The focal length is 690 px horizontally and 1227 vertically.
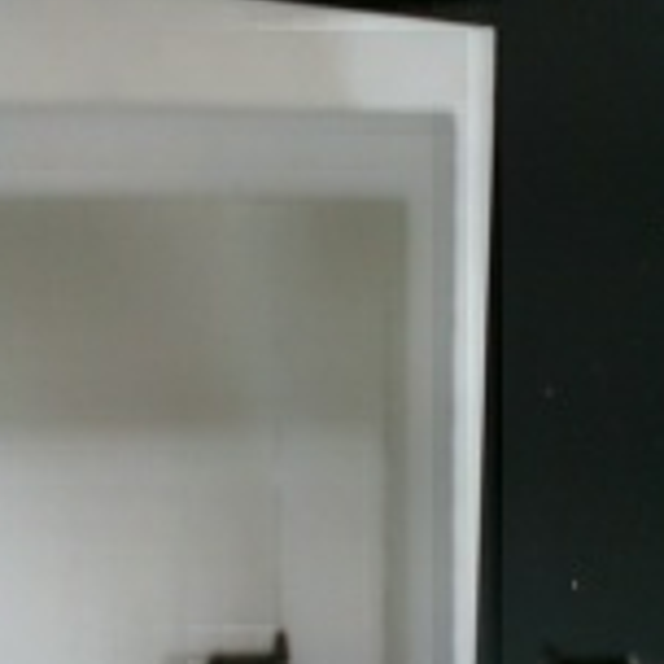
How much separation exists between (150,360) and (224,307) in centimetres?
2.0

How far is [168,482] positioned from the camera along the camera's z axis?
0.578ft

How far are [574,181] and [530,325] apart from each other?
0.024 meters

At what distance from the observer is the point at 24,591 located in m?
0.178

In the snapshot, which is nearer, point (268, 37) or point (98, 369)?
point (268, 37)

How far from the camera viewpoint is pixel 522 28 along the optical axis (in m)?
0.173

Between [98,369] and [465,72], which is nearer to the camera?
[465,72]

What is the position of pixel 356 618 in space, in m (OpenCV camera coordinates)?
(0.006, 0.041, 0.175)

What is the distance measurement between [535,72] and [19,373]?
0.444ft

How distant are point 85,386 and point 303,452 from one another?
55 mm

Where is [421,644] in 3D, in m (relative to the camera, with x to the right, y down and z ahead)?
(0.022, 0.044, 0.171)

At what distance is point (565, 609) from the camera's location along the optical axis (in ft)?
0.589

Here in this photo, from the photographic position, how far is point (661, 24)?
0.173 meters

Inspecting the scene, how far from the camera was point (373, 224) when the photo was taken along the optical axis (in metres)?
0.164

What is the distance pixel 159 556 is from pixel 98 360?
0.104 feet

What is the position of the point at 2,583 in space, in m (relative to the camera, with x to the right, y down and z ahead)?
(-0.082, 0.035, 0.178)

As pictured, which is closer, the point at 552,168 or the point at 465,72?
the point at 465,72

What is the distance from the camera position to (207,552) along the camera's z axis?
17.7 centimetres

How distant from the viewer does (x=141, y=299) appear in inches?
6.82

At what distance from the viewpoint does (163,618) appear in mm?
178

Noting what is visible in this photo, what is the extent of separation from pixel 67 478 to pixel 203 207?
51 mm
